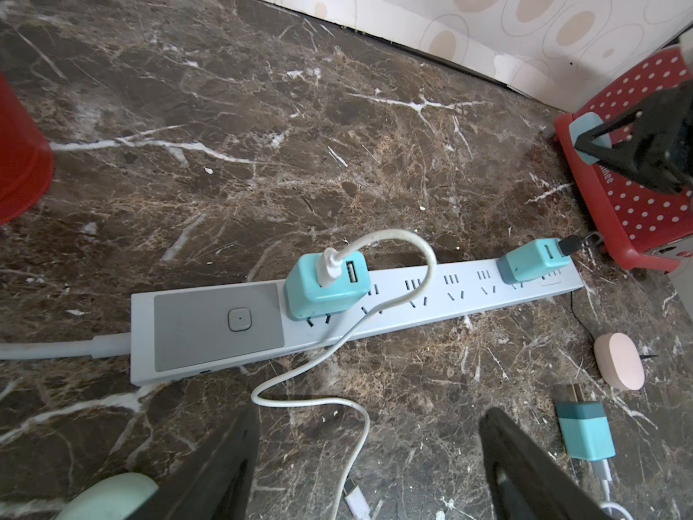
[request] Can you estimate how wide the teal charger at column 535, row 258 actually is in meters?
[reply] 0.030 meters.
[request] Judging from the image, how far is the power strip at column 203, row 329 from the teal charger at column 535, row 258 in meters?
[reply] 0.258 meters.
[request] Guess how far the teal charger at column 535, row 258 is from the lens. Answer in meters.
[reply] 0.254 meters.
